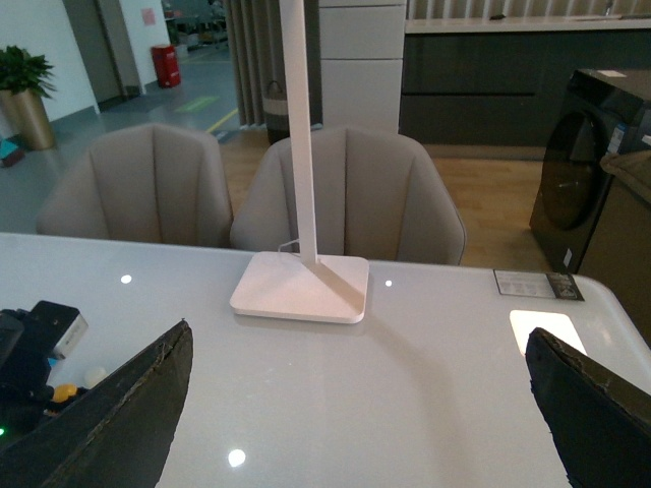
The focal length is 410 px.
How far back from the lens is pixel (144,182)?
1021 millimeters
Can you tell how far pixel (233,323) is from the camera?
652 millimeters
Is pixel (211,342) farther from the camera than pixel (255,281)?
no
What's the z-distance of pixel (176,162) from the camera?
989 millimeters
